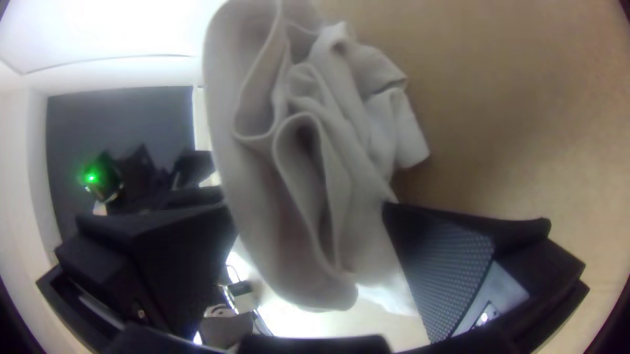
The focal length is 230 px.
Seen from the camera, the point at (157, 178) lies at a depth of 22.7 cm.
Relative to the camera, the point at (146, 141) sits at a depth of 126.1 cm.
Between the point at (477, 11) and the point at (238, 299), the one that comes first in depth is the point at (477, 11).
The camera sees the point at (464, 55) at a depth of 9.5 cm.
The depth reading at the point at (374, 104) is 12.0 cm.
